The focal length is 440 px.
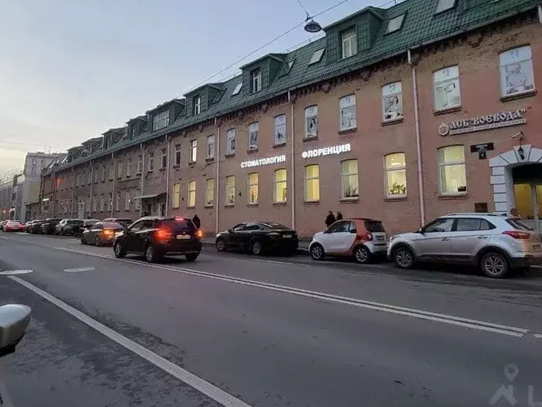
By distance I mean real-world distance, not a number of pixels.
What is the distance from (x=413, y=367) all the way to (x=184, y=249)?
12.2m

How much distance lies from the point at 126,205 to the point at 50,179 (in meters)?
29.8

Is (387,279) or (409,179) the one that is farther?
(409,179)

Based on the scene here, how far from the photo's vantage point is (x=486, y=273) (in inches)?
466

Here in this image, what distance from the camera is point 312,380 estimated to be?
4553 millimetres

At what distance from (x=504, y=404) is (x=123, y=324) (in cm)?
518

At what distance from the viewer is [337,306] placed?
780 cm

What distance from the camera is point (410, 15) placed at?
63.8ft

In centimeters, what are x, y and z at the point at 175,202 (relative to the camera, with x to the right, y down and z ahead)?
(-702, -19, 3336)

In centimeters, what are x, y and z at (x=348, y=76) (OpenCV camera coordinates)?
(375, -621, 2079)

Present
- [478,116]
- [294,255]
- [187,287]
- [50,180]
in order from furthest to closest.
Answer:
[50,180]
[294,255]
[478,116]
[187,287]

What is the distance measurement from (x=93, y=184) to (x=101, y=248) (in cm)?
2668

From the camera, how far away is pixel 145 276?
12.0 meters

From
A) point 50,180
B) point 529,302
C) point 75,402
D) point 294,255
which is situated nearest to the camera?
point 75,402

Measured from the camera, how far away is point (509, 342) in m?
5.66

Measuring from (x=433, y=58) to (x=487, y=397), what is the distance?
53.0 feet

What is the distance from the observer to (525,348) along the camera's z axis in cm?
542

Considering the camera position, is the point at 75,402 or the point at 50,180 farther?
the point at 50,180

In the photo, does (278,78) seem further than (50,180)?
No

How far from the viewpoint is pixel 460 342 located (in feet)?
18.7

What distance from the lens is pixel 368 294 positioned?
8966mm

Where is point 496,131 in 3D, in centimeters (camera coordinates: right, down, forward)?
(822, -264, 1550)

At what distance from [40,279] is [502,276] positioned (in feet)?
39.2
